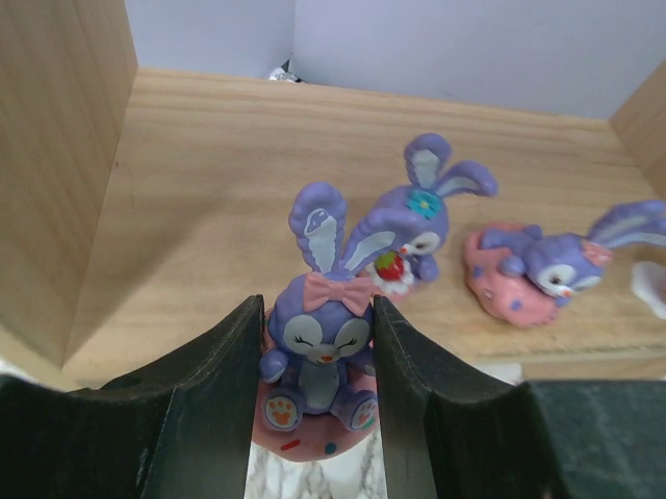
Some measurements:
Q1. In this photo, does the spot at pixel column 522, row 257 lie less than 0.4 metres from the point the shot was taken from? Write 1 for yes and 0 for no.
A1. 1

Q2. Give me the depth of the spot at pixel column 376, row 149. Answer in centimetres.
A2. I'd say 26.8 centimetres.

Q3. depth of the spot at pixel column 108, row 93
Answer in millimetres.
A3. Close to 211 millimetres.

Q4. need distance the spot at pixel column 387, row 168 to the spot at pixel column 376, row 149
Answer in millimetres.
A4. roughly 18 millimetres

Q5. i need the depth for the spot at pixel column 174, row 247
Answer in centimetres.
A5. The camera is 20.0 centimetres from the spot at pixel column 174, row 247.

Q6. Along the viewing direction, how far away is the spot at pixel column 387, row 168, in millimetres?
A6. Close to 260 millimetres.

